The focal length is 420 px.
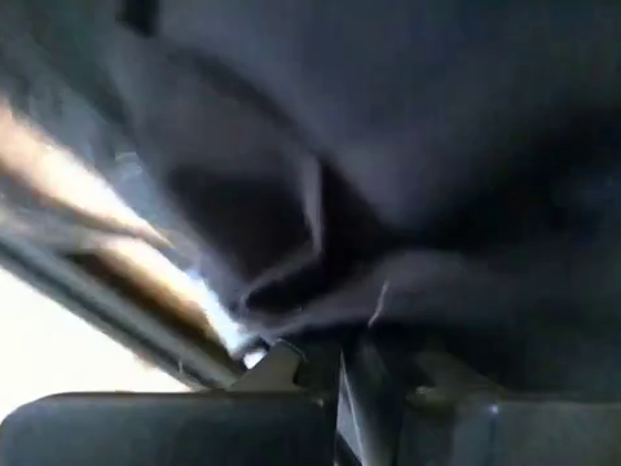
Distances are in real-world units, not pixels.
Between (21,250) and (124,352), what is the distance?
0.07 m

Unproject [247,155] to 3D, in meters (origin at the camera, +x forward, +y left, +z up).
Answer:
(0.139, 0.021, 0.026)

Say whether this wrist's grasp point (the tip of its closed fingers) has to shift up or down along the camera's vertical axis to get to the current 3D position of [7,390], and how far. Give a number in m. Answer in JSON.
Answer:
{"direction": "down", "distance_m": 0.059}

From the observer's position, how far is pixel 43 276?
0.18 metres

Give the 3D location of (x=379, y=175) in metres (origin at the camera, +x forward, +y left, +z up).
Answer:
(0.123, -0.020, 0.017)

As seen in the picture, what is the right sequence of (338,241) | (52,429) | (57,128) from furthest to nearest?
(57,128) → (338,241) → (52,429)

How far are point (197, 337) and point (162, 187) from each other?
8.2 cm

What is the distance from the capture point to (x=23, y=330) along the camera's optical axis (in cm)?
19.3

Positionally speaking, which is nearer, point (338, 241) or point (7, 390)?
point (338, 241)

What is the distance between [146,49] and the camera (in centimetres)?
13.1

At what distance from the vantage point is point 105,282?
7.31 inches

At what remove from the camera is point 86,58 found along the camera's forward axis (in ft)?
0.45

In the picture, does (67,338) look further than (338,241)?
Yes

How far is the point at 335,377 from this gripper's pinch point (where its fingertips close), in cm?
4.7

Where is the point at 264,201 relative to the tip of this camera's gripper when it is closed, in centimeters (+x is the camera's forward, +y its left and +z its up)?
(3.2, 2.4, 3.1)

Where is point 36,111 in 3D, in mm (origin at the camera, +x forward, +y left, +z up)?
(153, 102, 45)

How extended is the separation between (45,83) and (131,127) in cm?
3.3

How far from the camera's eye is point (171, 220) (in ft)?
0.52

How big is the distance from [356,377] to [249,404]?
0.180 ft

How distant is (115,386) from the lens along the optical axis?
8.24 inches

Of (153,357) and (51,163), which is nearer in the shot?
(51,163)

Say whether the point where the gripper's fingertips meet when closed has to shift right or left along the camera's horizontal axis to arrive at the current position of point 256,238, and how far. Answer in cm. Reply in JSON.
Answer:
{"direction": "left", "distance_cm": 2.7}

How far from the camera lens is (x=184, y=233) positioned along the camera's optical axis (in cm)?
15.7

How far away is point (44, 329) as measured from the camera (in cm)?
19.4

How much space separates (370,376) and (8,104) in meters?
0.16

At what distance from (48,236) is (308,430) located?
18.0 centimetres

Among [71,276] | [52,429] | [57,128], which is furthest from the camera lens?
[71,276]
